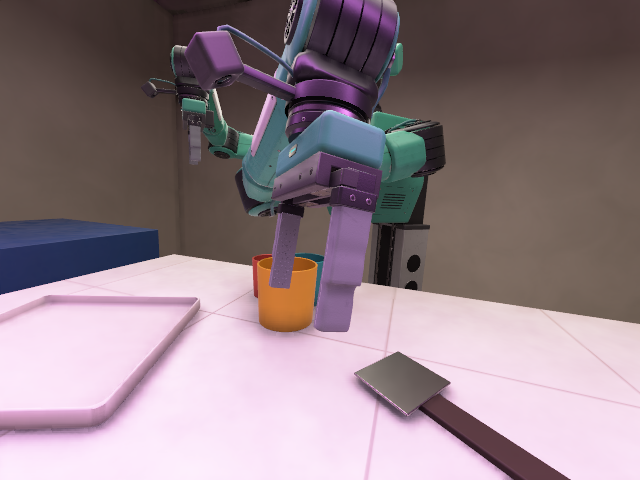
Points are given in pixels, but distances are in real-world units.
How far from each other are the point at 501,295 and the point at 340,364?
205.3cm

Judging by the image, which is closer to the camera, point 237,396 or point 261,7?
point 237,396

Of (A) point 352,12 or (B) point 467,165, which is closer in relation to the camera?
(A) point 352,12

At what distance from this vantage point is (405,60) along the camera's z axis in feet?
6.278

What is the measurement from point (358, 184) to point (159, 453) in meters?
0.267

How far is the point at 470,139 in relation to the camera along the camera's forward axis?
6.099 ft

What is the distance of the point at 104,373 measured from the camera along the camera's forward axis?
1.000 feet

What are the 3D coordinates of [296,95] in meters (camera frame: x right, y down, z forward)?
(-0.017, -0.104, 0.193)

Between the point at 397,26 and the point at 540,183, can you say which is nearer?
the point at 397,26

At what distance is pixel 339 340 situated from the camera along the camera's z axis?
0.408 metres

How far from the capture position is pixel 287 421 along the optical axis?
25.9cm

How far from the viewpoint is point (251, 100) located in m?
2.322

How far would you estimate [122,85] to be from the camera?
2.094 metres

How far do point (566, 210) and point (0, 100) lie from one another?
11.283 ft

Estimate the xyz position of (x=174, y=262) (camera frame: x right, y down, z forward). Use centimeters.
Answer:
(-42.3, 6.5, 78.0)

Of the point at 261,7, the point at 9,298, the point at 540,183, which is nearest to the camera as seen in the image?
the point at 9,298

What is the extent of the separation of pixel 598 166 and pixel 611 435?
2.116 m

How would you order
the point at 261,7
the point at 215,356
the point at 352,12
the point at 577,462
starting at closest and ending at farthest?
the point at 352,12, the point at 577,462, the point at 215,356, the point at 261,7

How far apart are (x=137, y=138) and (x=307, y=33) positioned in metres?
2.657

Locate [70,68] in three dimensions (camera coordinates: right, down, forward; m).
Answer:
(-1.648, -1.133, 1.775)

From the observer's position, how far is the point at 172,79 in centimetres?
250.9

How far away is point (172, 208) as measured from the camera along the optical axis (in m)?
2.657

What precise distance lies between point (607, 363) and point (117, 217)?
272.9cm
